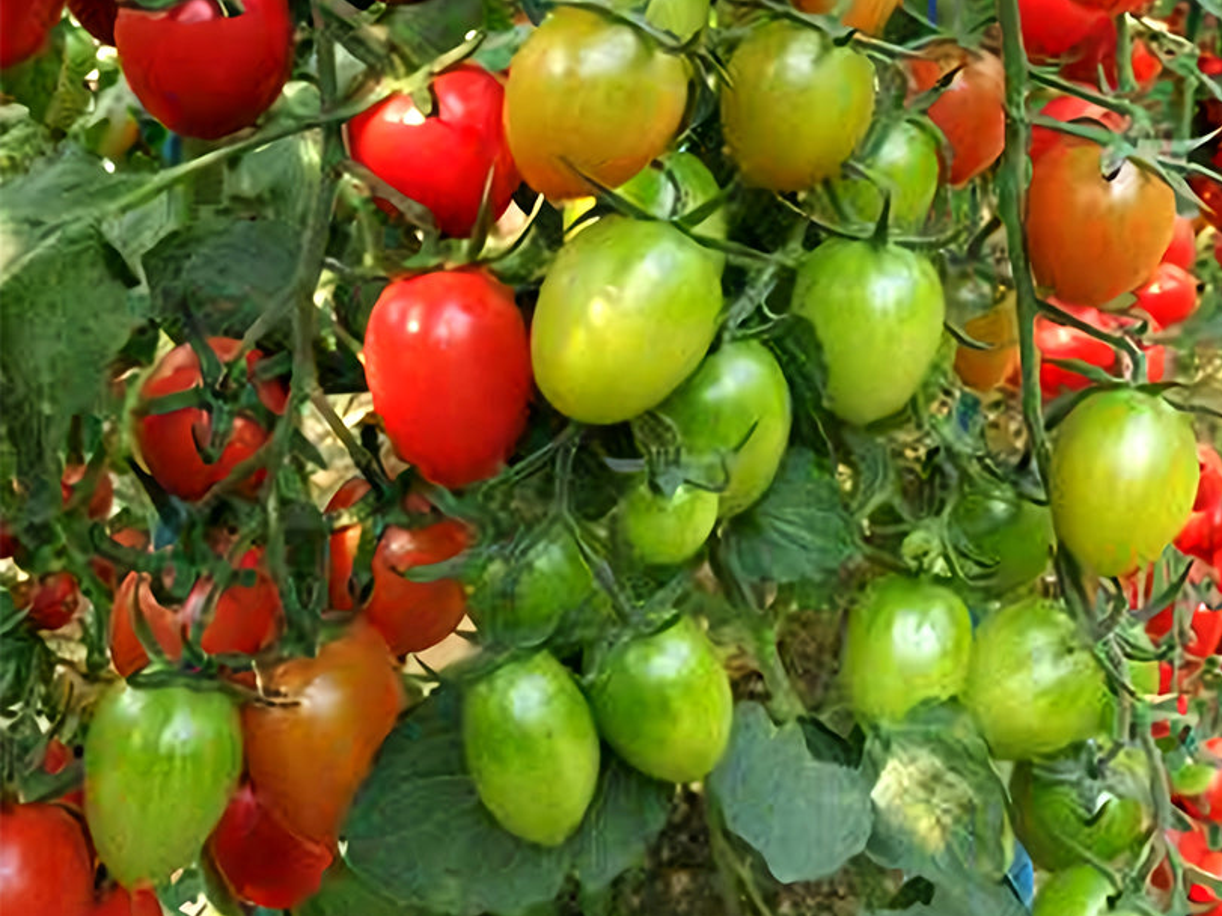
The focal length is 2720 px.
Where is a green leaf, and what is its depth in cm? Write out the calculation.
Position in the image: (790, 799)
Edge pixels: (733, 722), (844, 862)
Size in the image = √((844 − 733)² + (862 − 722)²) = 179 px
Physical size ≈ 3.3 cm
Depth = focal length × physical size / size in the image = 2720 × 3.3 / 179 = 50.1 cm
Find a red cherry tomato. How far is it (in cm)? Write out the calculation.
Position in the image: (449, 372)
Edge pixels: (436, 271), (464, 484)
Size in the image = √((464 − 436)² + (484 − 271)²) = 215 px
Physical size ≈ 4.0 cm
Depth = focal length × physical size / size in the image = 2720 × 4.0 / 215 = 50.6 cm
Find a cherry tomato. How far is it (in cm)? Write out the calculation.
Position in the image: (323, 729)
Edge pixels: (281, 823), (368, 624)
Size in the image = √((368 − 281)² + (823 − 624)²) = 217 px
Physical size ≈ 4.3 cm
Depth = focal length × physical size / size in the image = 2720 × 4.3 / 217 = 53.9 cm
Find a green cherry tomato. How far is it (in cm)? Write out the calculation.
Position in the image: (158, 776)
Edge pixels: (128, 888), (183, 686)
Size in the image = √((183 − 128)² + (888 − 686)²) = 209 px
Physical size ≈ 3.8 cm
Depth = focal length × physical size / size in the image = 2720 × 3.8 / 209 = 49.5 cm
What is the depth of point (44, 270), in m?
0.530
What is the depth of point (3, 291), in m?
0.525
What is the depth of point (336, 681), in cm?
53.3
